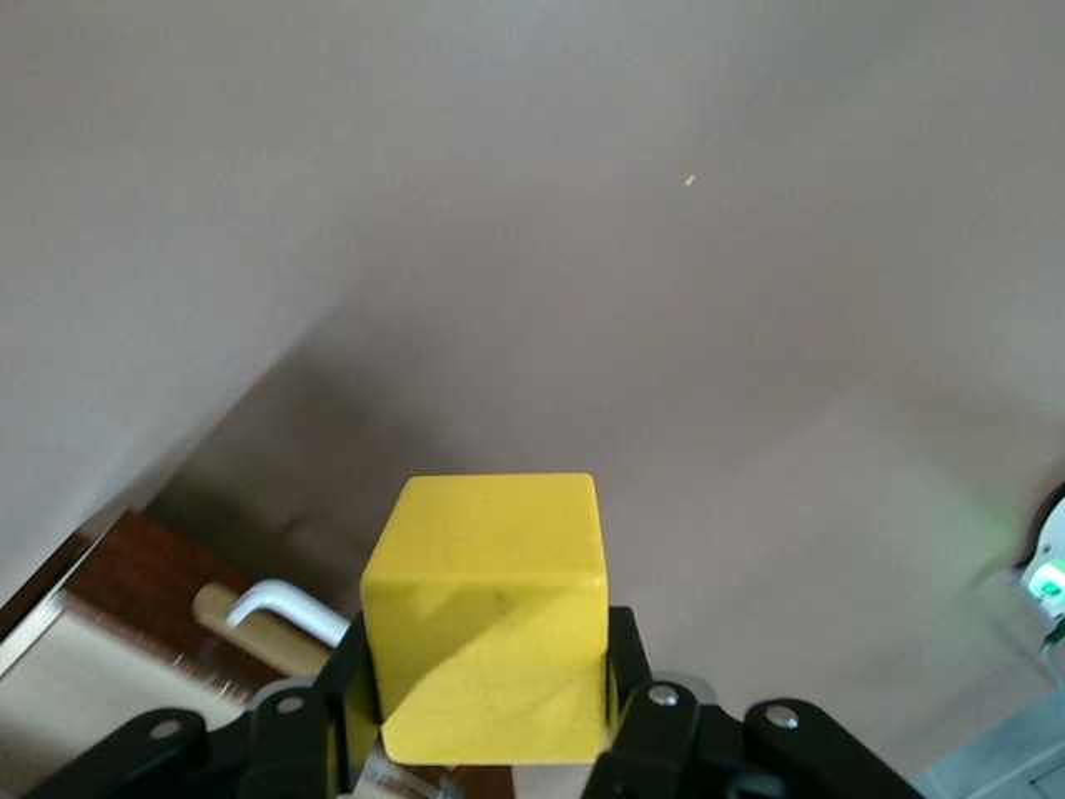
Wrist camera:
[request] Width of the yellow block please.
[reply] Looks like 0.050 metres.
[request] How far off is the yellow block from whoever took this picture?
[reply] That's 0.130 metres.
